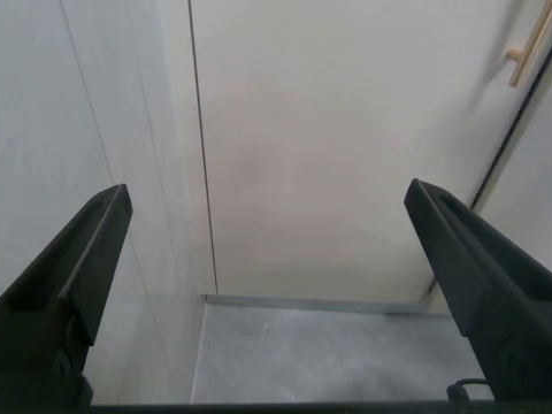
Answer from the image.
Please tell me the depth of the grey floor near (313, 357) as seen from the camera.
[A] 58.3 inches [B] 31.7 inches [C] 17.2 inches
B
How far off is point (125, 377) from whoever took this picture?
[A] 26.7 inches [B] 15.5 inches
B
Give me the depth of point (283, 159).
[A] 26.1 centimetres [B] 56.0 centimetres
B
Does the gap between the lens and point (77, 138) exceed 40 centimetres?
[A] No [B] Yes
A
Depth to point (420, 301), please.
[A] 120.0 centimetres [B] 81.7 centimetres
B
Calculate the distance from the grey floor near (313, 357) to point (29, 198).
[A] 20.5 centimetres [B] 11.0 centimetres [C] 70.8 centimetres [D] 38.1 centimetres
C
